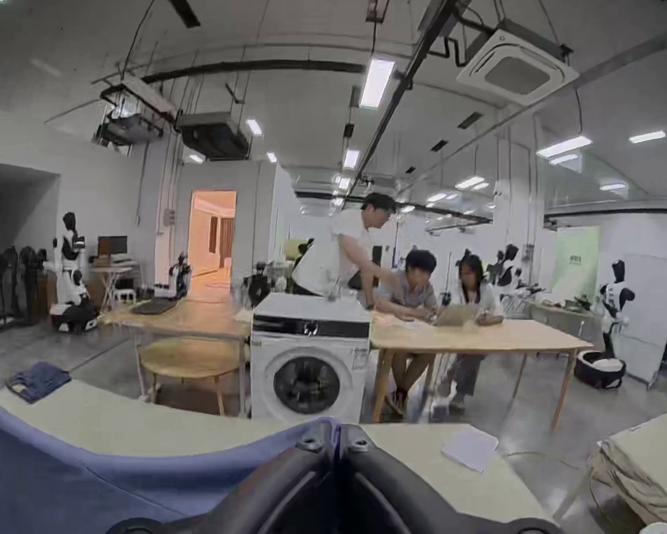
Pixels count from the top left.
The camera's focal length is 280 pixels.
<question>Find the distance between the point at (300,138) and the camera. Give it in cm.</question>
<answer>Approximately 873 cm.</answer>
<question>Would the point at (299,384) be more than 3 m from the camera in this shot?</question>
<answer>No.</answer>
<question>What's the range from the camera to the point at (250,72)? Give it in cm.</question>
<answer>Approximately 530 cm.</answer>
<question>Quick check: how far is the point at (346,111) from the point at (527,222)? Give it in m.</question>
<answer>Approximately 5.49 m.</answer>
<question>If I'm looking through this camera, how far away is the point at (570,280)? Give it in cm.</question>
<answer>Approximately 356 cm.</answer>
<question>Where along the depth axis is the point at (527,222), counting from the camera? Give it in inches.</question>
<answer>Approximately 213 in.</answer>
